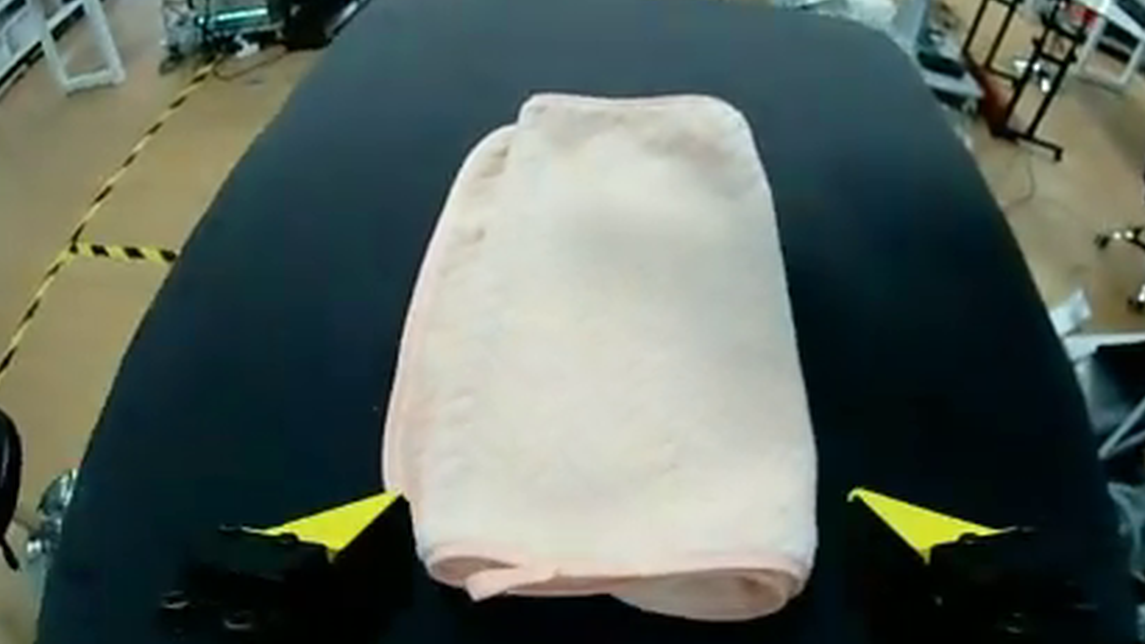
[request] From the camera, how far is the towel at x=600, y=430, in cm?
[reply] 26.2 centimeters.
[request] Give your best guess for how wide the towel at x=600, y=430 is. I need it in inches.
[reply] 8.4 inches.
